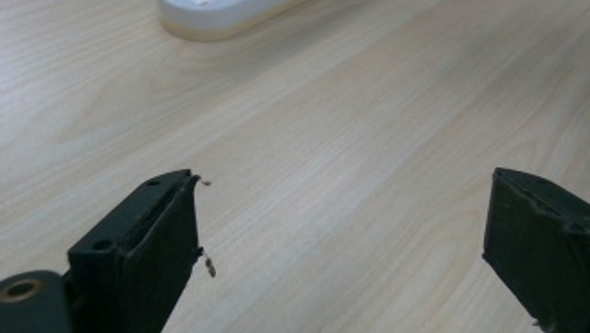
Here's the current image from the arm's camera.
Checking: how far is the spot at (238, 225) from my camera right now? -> 187 millimeters
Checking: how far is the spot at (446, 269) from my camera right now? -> 184 millimeters
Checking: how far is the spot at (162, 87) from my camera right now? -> 235 millimeters
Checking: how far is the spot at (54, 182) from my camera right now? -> 191 millimeters
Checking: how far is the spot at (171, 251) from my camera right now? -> 78 millimeters
